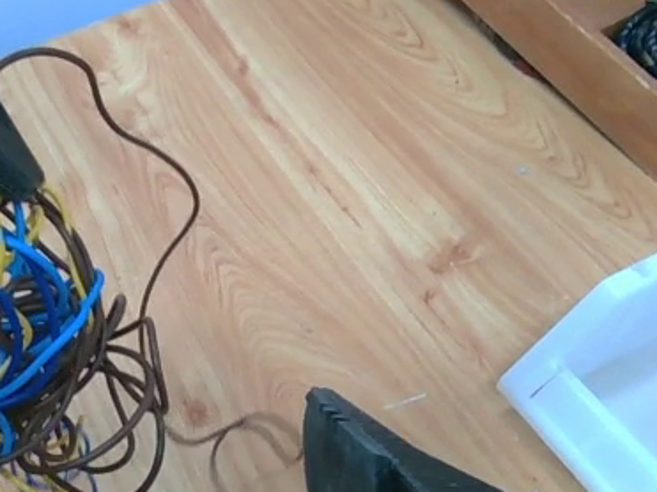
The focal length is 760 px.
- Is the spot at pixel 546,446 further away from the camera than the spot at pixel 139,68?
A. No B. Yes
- A
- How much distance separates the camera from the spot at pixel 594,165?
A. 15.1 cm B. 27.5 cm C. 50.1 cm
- C
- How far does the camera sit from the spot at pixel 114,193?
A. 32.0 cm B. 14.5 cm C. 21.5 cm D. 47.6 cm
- D
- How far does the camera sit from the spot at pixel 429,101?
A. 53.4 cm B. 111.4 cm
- A
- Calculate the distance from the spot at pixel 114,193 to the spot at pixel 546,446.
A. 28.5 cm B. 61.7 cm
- A
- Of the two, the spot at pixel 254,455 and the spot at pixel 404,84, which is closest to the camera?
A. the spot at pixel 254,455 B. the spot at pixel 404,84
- A
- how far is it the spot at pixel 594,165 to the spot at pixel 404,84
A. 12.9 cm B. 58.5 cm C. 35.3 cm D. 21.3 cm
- A
